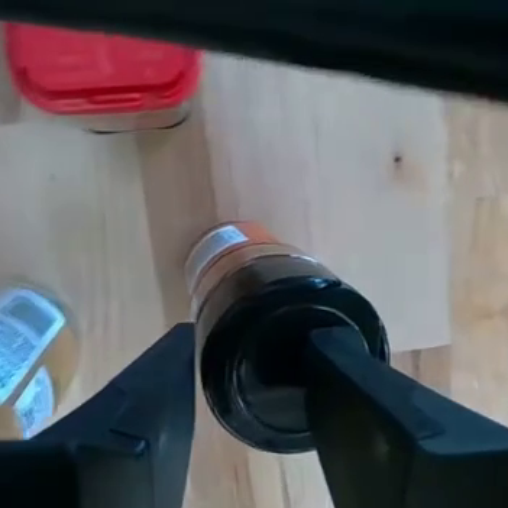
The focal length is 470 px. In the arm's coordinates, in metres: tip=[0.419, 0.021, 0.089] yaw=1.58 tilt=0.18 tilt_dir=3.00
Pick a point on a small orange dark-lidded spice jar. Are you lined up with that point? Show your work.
Small orange dark-lidded spice jar: pixel (281, 355)
Spot straight below the gripper: (248, 342)
Error right in the picture ≈ 0.006 m
Error up in the picture ≈ 0.000 m
Picture right, in the arm's axes = (cos(yaw), sin(yaw)) = (cos(1.58), sin(1.58)) = (-0.009, 1.000)
Picture up, in the arm's axes = (-sin(yaw), cos(yaw)) = (-1.000, -0.009)
Move = error right * picture right + error up * picture up = 0.006 * (-0.009, 1.000) + 0.000 * (-1.000, -0.009) = (0.000, 0.006) m
New position = tip + move = (0.419, 0.021) + (0.000, 0.006) = (0.419, 0.027) m
Length of the move = sqrt(0.000^2 + 0.006^2) = 0.006 m
Lined up (within 0.02 m)? 0.006 < 0.02, so yes
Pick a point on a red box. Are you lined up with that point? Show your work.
Red box: pixel (104, 80)
Spot straight below the gripper: (248, 342)
Error right in the picture ≈ -0.034 m
Error up in the picture ≈ 0.061 m
Picture right, in the arm's axes = (cos(yaw), sin(yaw)) = (cos(1.58), sin(1.58)) = (-0.009, 1.000)
Picture up, in the arm's axes = (-sin(yaw), cos(yaw)) = (-1.000, -0.009)
Move = error right * picture right + error up * picture up = -0.034 * (-0.009, 1.000) + 0.061 * (-1.000, -0.009) = (-0.061, -0.035) m
New position = tip + move = (0.419, 0.021) + (-0.061, -0.035) = (0.358, -0.014) m
Length of the move = sqrt((-0.061)^2 + (-0.035)^2) = 0.070 m
Lined up (within 0.02 m)? 0.070 >= 0.02, so no
